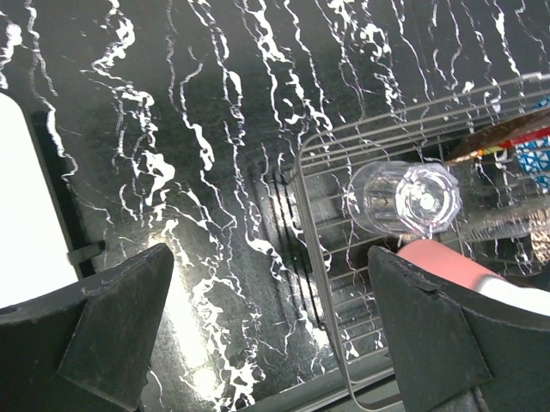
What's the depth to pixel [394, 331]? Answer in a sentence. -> The distance between the lens and pixel [394, 331] is 0.119 metres.
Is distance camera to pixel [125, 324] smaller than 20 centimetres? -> Yes
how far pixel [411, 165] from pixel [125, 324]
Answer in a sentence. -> Pixel [411, 165] and pixel [125, 324] sit about 0.287 metres from each other.
